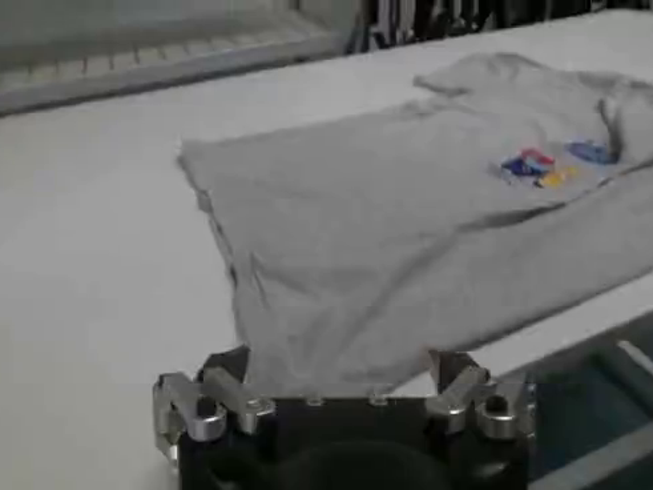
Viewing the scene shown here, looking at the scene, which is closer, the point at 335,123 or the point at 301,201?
the point at 301,201

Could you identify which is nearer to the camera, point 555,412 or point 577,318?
point 577,318

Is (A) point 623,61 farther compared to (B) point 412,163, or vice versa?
(A) point 623,61

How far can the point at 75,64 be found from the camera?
1005mm

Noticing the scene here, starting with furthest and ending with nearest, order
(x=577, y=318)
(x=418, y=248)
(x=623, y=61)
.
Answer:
(x=623, y=61)
(x=418, y=248)
(x=577, y=318)

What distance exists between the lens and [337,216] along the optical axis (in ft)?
1.243

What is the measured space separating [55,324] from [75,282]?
0.136 ft

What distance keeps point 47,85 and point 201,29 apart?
1.476 ft

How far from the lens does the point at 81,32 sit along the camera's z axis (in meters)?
1.174

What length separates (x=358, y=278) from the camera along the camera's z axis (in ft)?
1.038

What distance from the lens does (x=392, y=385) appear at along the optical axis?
25.3cm

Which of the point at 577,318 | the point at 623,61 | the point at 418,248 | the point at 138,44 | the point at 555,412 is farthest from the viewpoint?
the point at 138,44

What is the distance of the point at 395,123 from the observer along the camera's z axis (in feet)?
1.704

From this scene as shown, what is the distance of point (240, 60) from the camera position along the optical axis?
1.027 meters

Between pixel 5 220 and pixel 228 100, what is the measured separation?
12.54 inches

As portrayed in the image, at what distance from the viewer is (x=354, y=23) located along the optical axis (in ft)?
4.621

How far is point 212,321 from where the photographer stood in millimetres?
290

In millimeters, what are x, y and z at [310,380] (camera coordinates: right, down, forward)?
(-9, 78, 252)

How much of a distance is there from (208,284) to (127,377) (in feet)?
0.285

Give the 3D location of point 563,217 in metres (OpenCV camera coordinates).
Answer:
(0.195, -0.022, 0.368)

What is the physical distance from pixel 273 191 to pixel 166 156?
0.498ft

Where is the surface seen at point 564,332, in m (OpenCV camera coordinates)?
(0.150, 0.055, 0.281)

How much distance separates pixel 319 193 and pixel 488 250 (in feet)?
0.513
